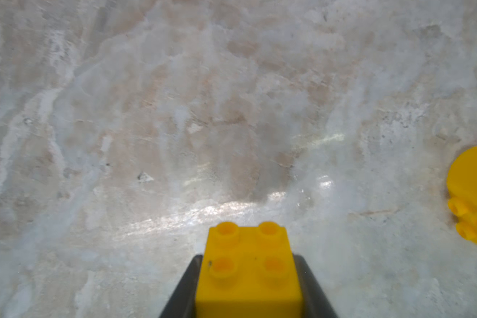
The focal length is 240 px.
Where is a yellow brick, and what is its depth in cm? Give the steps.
Location: (248, 301)
Edges: (198, 284), (298, 284)
Size in pixels = 298 − 198 = 100 px
Physical size ≈ 3.0 cm
Depth = focal length × physical size ÷ size in pixels = 240 × 3.0 ÷ 100 = 7.2 cm
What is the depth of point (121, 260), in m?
0.16
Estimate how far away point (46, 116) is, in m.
0.14
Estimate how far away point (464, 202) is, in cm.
13.7
